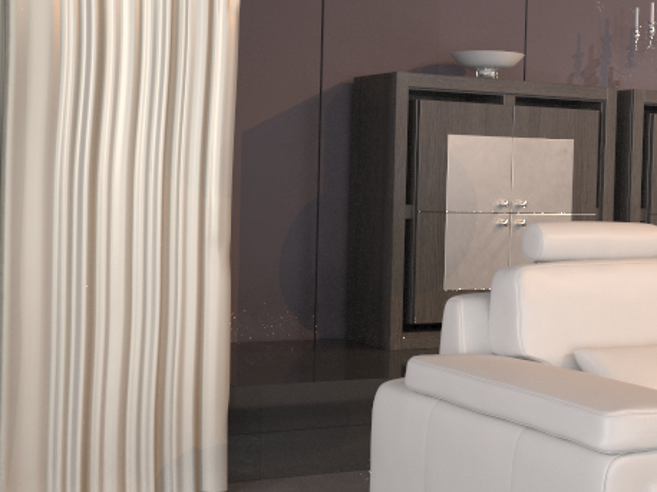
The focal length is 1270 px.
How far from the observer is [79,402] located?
11.8 feet

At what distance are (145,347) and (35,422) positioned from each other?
1.21ft

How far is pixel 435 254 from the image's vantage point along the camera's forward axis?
4.97m

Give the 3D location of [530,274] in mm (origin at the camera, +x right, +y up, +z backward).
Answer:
(494, -70, -3099)

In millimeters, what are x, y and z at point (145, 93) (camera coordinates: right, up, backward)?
(-521, 434, -3638)

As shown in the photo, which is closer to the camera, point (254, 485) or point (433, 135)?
point (254, 485)

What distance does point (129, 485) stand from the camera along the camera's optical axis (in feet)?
12.1

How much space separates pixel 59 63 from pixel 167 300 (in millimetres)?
739

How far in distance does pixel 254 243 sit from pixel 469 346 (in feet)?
6.68

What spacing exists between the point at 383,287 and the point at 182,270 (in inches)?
55.0

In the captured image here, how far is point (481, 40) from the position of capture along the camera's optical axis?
18.0ft

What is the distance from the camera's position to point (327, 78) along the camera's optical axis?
517 centimetres

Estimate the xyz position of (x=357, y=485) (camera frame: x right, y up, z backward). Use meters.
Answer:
(0.09, -0.75, -3.98)

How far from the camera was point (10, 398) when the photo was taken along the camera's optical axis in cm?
351

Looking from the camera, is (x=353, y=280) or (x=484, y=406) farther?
(x=353, y=280)

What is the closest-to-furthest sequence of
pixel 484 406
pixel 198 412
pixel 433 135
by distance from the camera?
pixel 484 406
pixel 198 412
pixel 433 135

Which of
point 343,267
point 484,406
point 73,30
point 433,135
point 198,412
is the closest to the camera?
point 484,406

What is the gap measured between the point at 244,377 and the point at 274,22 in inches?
62.9

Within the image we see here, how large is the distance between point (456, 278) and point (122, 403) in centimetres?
177

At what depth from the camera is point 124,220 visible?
363 cm

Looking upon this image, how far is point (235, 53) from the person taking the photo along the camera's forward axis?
3.77m

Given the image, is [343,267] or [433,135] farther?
[343,267]

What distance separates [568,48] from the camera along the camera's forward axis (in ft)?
18.7
